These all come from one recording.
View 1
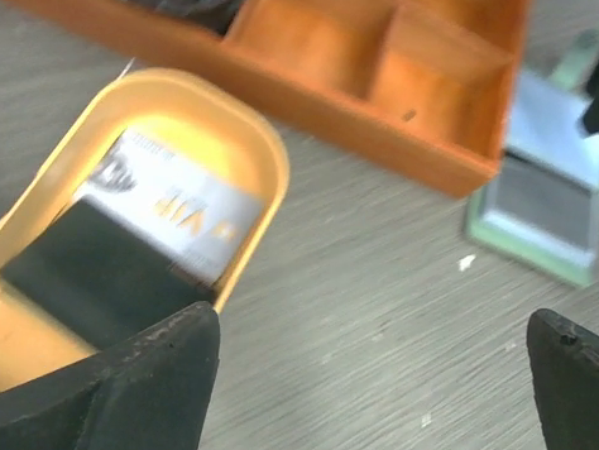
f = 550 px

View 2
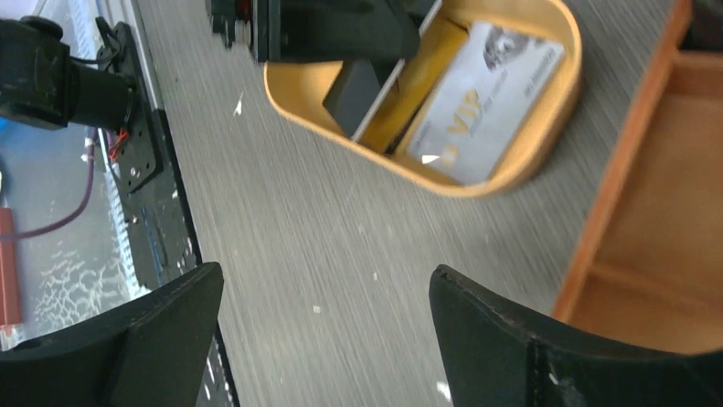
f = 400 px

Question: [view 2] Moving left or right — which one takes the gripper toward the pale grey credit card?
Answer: Right.

